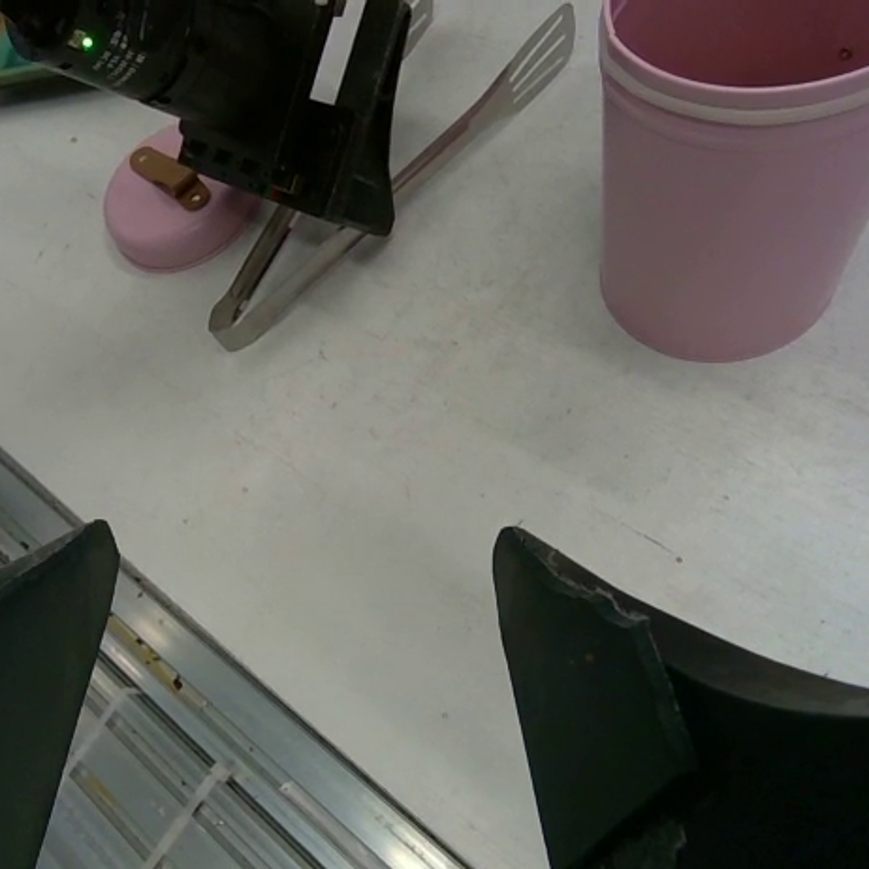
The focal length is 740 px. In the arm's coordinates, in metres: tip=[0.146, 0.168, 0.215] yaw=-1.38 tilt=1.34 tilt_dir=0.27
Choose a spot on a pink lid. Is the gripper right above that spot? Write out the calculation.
Pink lid: pixel (158, 236)
Going straight down, the gripper lands at: (466, 686)
Offset right in the picture ≈ -0.167 m
Offset up in the picture ≈ 0.275 m
Picture right, in the arm's axes = (cos(yaw), sin(yaw)) = (cos(-1.38), sin(-1.38)) = (0.190, -0.982)
Picture up, in the arm's axes = (-sin(yaw), cos(yaw)) = (0.982, 0.190)
Move = offset right × picture right + offset up × picture up = -0.167 × (0.190, -0.982) + 0.275 × (0.982, 0.190) = (0.238, 0.216) m
New position = tip + move = (0.146, 0.168) + (0.238, 0.216) = (0.384, 0.384) m
Length of the move = √(0.238² + 0.216²) = 0.321 m
Lined up (within 0.02 m)? 0.321 ≥ 0.02, so no
